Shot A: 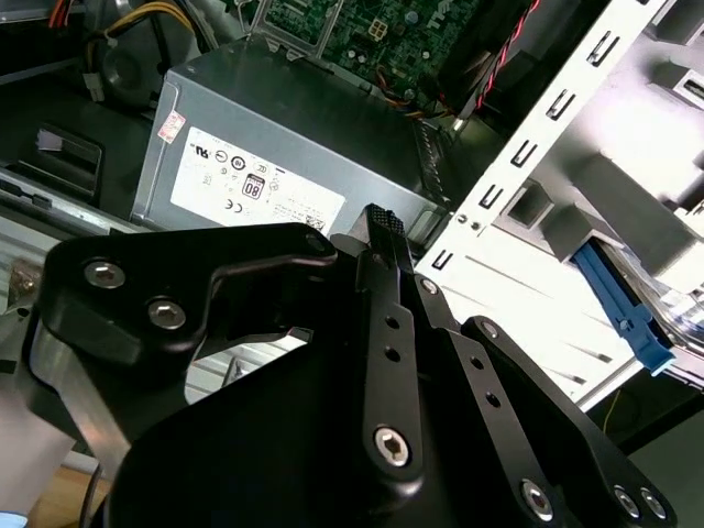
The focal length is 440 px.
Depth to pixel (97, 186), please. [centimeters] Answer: Estimated at 21.7cm.
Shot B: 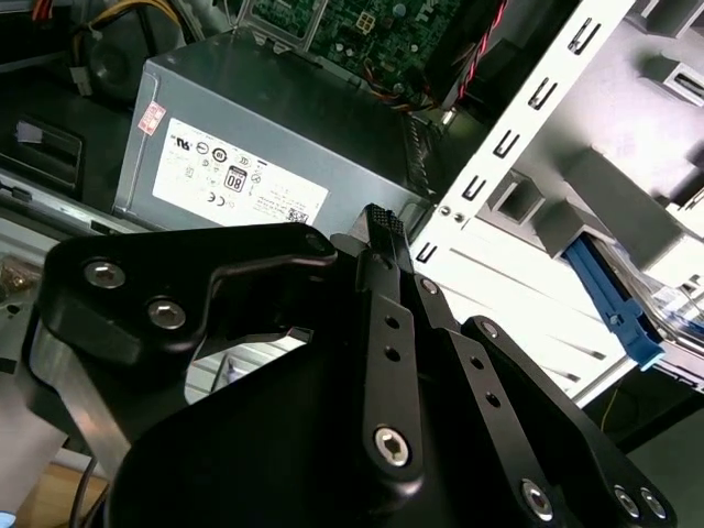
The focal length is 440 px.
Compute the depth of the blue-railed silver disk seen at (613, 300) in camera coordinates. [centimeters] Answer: 28.8cm, roughly.
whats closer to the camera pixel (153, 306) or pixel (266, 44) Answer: Looks like pixel (153, 306).
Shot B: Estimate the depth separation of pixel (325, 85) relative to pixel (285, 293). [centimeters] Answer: It's 17.3cm farther away.
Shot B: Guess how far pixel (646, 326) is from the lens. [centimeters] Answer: Depth: 26.3cm.
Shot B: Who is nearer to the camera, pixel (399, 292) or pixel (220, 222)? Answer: Pixel (399, 292) is closer.
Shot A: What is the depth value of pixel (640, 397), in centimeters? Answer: 163.2cm, roughly.
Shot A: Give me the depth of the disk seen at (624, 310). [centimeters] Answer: Depth: 28.8cm.
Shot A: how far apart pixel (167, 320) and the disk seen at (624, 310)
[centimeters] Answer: About 30.5cm.
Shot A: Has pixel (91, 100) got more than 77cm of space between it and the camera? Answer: no
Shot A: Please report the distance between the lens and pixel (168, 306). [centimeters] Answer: Pixel (168, 306) sits about 7.4cm away.
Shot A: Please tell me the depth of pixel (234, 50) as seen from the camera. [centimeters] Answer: 24.8cm or so.
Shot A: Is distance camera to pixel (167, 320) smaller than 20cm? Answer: yes
